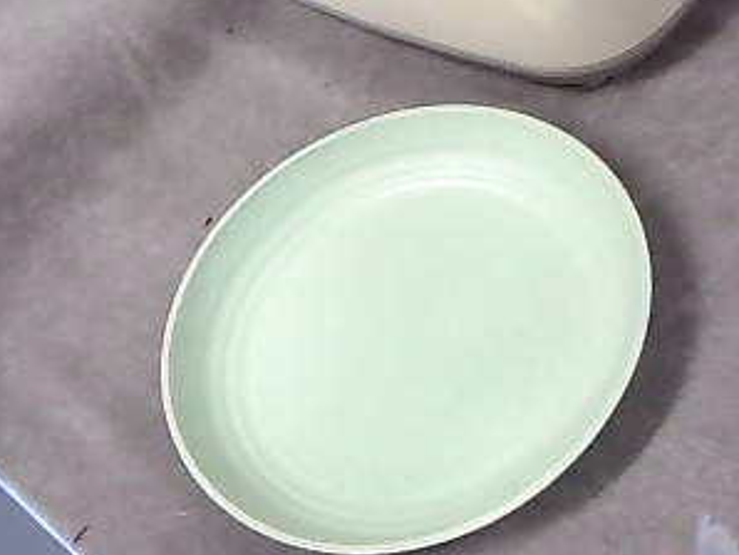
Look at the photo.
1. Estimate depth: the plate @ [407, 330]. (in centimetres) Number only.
45.1
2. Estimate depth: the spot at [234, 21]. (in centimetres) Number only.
60.1
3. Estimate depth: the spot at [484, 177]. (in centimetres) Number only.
47.1
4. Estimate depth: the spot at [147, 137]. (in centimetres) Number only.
57.7
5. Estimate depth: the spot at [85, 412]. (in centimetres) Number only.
49.4
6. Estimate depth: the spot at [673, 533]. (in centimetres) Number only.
37.1
